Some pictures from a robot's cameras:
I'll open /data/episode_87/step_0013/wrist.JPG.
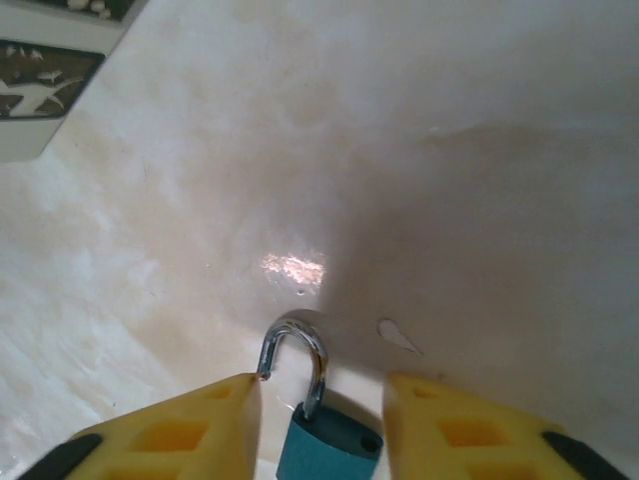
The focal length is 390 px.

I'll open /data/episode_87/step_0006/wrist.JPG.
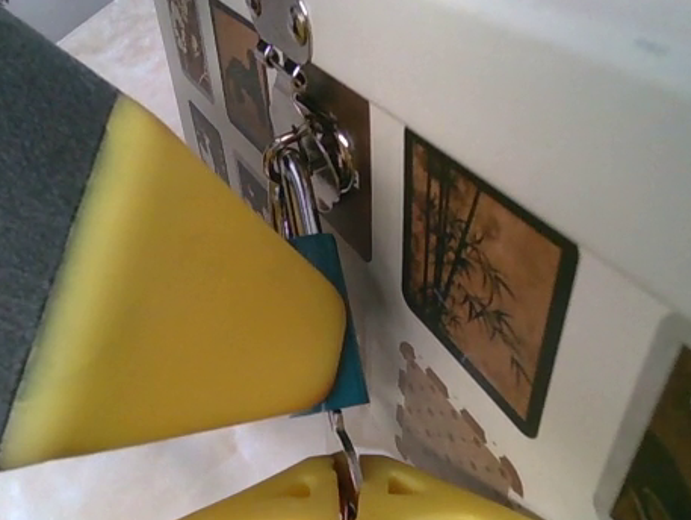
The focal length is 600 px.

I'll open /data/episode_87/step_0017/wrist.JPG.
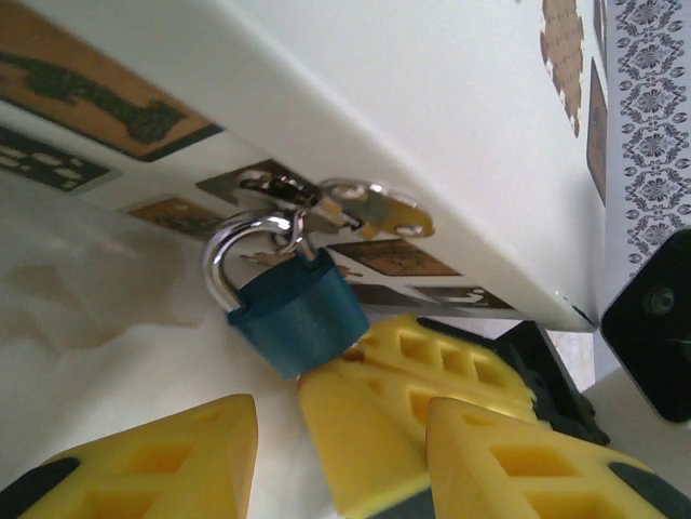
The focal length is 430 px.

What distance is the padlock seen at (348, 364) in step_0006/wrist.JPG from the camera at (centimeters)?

Around 8.5cm.

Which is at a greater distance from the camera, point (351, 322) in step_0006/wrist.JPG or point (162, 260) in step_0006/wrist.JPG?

Point (351, 322) in step_0006/wrist.JPG.

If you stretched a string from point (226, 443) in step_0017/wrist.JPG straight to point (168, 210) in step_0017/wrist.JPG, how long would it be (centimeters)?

Around 5.4cm.

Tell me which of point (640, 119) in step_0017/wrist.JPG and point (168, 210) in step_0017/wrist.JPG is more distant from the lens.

Point (640, 119) in step_0017/wrist.JPG.

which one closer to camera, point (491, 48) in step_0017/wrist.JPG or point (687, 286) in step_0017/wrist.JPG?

Point (491, 48) in step_0017/wrist.JPG.

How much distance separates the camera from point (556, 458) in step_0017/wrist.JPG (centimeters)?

Around 6.8cm.

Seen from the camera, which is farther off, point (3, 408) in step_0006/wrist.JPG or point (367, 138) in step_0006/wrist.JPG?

Point (367, 138) in step_0006/wrist.JPG.

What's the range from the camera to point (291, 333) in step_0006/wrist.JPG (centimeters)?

Around 6.9cm.

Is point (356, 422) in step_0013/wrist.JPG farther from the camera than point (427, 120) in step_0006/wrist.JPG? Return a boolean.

True

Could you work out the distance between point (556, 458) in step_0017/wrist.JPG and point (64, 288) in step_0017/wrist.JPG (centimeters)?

Around 10.5cm.

